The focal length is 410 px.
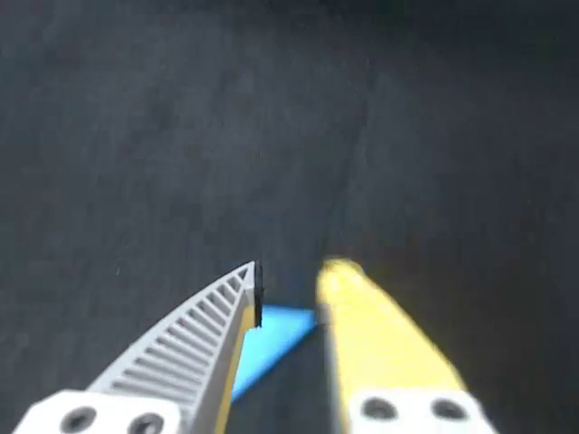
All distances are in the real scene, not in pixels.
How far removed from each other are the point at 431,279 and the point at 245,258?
0.230ft

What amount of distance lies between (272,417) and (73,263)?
0.097 m

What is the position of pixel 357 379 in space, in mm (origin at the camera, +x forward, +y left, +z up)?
(83, -16, -34)

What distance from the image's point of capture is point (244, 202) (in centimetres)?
16.1

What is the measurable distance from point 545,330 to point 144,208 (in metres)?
0.157

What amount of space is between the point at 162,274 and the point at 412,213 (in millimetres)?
99

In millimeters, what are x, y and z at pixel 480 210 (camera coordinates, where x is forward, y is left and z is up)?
(163, -79, 1)

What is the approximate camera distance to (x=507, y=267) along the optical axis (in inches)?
6.20

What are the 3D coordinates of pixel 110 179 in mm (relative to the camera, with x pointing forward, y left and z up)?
(168, 69, 13)

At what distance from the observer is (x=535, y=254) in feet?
0.510

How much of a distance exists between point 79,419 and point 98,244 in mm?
105

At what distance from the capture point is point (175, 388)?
80 mm

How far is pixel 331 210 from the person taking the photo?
160 mm

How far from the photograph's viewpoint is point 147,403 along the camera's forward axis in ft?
0.234

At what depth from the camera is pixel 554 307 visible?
15.1cm

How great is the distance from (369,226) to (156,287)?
0.084 m

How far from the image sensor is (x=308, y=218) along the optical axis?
15.9 cm

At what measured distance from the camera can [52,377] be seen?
15.4cm
